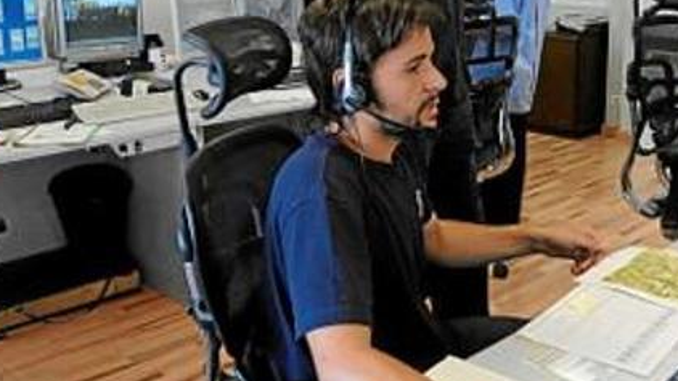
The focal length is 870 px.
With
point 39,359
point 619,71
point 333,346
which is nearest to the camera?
point 333,346

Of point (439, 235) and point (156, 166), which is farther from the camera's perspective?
point (156, 166)

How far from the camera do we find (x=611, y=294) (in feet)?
4.52

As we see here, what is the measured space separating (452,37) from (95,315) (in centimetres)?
199

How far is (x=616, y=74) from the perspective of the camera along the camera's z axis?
19.4ft

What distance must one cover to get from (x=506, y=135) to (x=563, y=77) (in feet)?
8.93

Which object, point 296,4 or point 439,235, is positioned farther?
point 296,4

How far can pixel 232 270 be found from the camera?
138cm

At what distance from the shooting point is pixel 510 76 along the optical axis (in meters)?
3.43

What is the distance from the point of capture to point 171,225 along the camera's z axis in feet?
11.2

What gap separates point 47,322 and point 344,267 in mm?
2403

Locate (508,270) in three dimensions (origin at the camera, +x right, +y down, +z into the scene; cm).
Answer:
(70, 33, 355)

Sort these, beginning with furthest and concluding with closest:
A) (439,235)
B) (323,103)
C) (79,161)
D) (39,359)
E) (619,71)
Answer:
(619,71)
(79,161)
(39,359)
(439,235)
(323,103)

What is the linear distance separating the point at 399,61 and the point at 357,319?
37 centimetres

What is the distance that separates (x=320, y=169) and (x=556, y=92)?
503 cm

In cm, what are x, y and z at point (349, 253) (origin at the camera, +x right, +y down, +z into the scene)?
(1, 8, 115)

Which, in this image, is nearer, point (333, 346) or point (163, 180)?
point (333, 346)

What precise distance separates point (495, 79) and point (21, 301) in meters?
1.95

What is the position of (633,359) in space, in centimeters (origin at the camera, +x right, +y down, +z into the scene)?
(40, 23, 118)

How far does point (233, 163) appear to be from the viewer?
1422 mm

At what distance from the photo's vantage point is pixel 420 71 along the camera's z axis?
4.10 feet

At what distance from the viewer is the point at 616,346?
121cm

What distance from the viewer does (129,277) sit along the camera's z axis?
138 inches
